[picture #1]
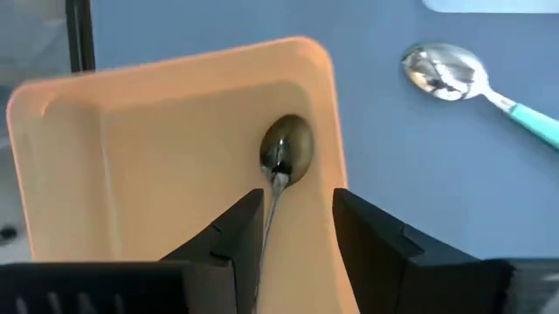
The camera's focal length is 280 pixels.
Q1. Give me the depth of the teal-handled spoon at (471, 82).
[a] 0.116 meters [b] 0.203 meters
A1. [b]

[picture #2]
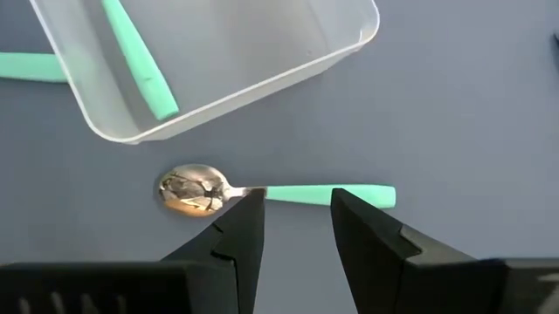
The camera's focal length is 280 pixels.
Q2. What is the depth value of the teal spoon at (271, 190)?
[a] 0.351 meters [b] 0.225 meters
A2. [b]

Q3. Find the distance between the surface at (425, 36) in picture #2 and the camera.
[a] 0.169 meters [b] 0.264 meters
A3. [b]

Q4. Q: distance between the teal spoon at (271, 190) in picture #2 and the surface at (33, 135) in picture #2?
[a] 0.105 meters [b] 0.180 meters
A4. [b]

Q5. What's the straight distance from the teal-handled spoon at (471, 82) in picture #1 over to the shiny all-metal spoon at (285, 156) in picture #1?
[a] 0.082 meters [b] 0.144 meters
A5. [b]

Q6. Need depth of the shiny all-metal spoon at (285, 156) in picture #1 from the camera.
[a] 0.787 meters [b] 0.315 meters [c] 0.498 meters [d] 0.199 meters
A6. [d]

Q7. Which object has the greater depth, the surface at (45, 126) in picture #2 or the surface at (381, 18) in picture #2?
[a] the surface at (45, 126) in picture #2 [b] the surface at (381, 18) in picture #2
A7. [b]

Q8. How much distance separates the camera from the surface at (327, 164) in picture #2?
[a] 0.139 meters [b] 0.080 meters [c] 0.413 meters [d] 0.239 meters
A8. [d]

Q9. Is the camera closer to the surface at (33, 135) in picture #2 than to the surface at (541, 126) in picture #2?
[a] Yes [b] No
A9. [a]

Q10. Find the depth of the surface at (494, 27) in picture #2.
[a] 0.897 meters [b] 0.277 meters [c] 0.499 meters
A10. [b]

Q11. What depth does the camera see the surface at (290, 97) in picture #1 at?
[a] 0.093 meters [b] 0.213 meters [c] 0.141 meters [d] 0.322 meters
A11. [b]

